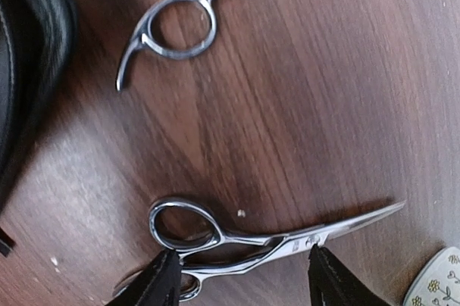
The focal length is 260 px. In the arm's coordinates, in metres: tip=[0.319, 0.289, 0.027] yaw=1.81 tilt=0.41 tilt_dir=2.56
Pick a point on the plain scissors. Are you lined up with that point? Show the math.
Plain scissors: at (277, 245)
Where the gripper would land: (233, 243)
Gap right in the image ≈ 0.020 m
Gap up in the image ≈ -0.006 m
Image right, in the arm's axes = (cos(yaw), sin(yaw)) = (cos(1.81), sin(1.81)) = (-0.237, 0.972)
Image up, in the arm's axes = (-sin(yaw), cos(yaw)) = (-0.972, -0.237)
Move = gap right × image right + gap up × image up = 0.020 × (-0.237, 0.972) + (-0.006) × (-0.972, -0.237) = (0.001, 0.021) m
Target = tip + move = (0.319, 0.289) + (0.001, 0.021) = (0.320, 0.310) m
Length of the move = √(0.001² + 0.021²) = 0.021 m
Lined up (within 0.02 m)? 0.021 ≥ 0.02, so no
